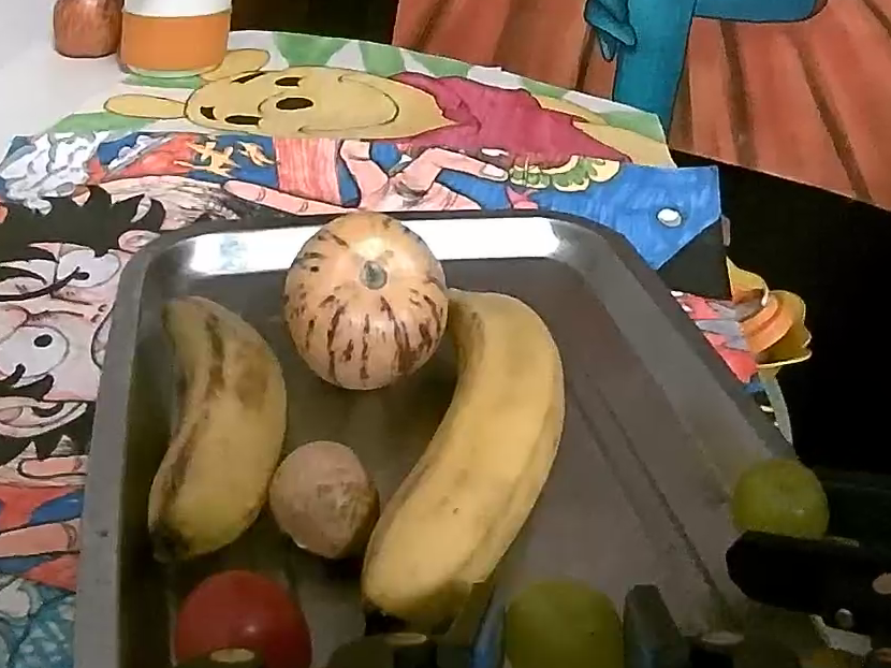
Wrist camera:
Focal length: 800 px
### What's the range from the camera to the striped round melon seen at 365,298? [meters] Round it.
0.22 meters

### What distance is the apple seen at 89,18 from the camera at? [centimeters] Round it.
44 centimeters

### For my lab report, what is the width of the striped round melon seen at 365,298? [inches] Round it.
2 inches

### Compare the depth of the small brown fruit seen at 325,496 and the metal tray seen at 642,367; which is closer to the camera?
the small brown fruit

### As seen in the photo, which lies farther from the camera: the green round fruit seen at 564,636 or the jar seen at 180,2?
the jar

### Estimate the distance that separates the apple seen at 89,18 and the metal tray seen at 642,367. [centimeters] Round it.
48 centimeters

